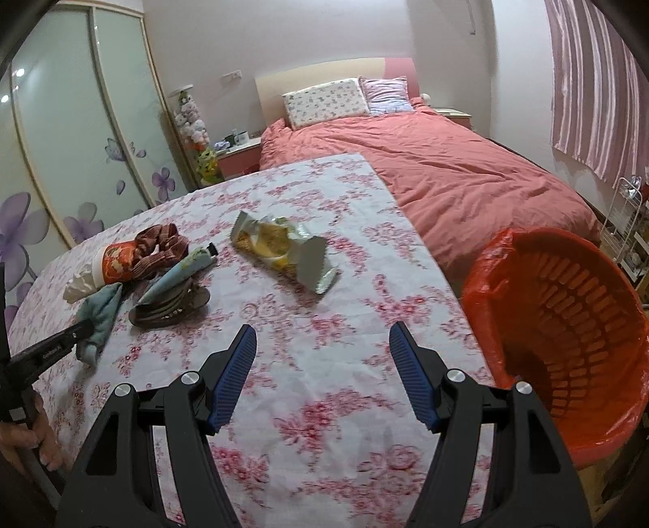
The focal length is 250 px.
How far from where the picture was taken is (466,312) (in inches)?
6.98

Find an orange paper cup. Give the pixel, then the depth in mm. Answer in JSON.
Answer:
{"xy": [118, 262], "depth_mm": 245}

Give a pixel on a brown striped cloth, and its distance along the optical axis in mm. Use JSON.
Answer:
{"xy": [160, 248], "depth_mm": 271}

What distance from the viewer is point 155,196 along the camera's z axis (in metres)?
1.527

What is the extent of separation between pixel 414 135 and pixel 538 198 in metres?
0.891

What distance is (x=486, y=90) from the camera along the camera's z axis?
76.61 inches

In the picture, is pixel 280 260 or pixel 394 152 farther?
pixel 394 152

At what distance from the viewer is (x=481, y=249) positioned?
59.5 cm

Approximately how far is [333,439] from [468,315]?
135 mm

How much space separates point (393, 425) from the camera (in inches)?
4.96

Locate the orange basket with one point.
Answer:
(568, 325)

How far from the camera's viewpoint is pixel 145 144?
1403 millimetres

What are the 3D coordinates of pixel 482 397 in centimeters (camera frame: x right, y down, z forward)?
(4.9, 4.2, 6.1)

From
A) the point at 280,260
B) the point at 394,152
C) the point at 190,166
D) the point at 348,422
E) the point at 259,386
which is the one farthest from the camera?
the point at 190,166

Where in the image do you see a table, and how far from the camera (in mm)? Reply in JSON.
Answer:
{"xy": [357, 309], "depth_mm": 196}

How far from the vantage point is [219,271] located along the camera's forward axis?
259 mm

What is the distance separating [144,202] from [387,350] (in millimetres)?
1884

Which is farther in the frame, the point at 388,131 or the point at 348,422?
the point at 388,131

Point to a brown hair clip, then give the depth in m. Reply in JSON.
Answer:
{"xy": [170, 311], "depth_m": 0.207}

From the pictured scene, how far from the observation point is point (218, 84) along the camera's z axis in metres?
1.686

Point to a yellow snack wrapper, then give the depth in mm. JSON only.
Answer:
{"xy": [284, 252], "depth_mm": 238}

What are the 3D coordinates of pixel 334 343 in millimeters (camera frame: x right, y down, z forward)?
(6, 57, 177)

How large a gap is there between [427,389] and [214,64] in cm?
255.5
